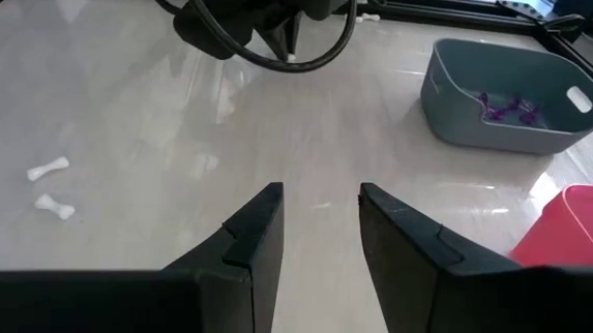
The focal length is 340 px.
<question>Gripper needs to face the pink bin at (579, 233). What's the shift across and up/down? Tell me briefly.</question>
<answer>14.6 cm right and 5.6 cm down should do it.</answer>
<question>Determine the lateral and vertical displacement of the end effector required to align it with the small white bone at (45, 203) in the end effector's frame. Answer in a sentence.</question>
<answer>Move 17.7 cm left and 5.8 cm down to align with the small white bone at (45, 203).</answer>
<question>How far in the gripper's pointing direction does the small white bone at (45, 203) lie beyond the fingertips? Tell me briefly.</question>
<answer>Something like 9.6 cm.</answer>
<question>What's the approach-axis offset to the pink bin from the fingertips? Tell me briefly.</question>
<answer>Still 6.1 cm.</answer>
